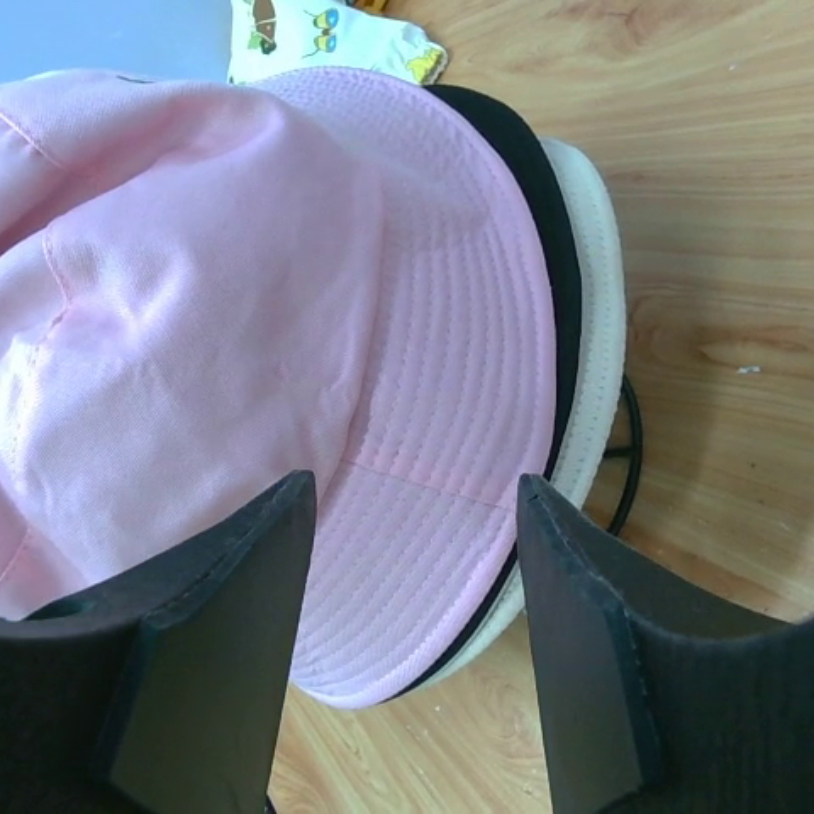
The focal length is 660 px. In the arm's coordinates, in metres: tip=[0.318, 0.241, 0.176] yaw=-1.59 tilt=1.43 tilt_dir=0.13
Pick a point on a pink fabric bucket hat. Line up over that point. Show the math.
Pink fabric bucket hat: pixel (185, 292)
Going straight down, the gripper lands at: (746, 596)
Gap right in the picture ≈ -0.035 m
Gap up in the picture ≈ 0.050 m
Picture right, in the arm's axes = (cos(yaw), sin(yaw)) = (cos(-1.59), sin(-1.59)) = (-0.019, -1.000)
Picture up, in the arm's axes = (-sin(yaw), cos(yaw)) = (1.000, -0.019)
Move = gap right · picture right + gap up · picture up = -0.035 · (-0.019, -1.000) + 0.050 · (1.000, -0.019) = (0.051, 0.034) m
Target = tip + move = (0.318, 0.241) + (0.051, 0.034) = (0.369, 0.275) m
Distance to move = √(0.051² + 0.034²) = 0.061 m
Lined up already (within 0.02 m)? 0.061 ≥ 0.02, so no
